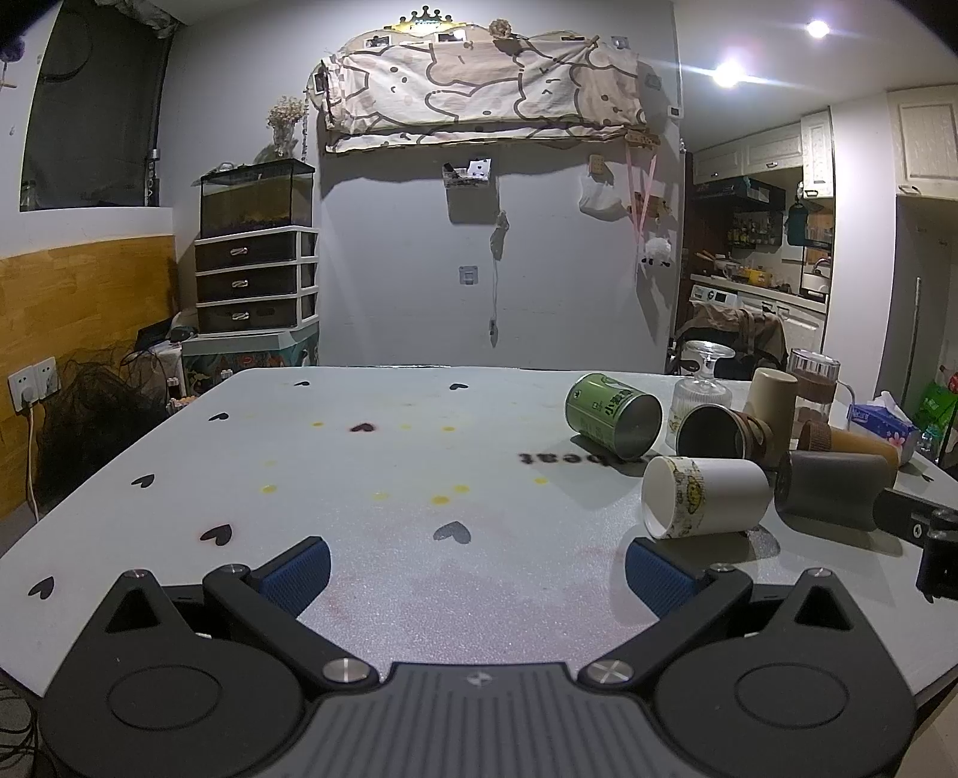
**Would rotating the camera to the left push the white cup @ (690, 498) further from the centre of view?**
yes

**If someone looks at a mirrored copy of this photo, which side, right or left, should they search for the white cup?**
left

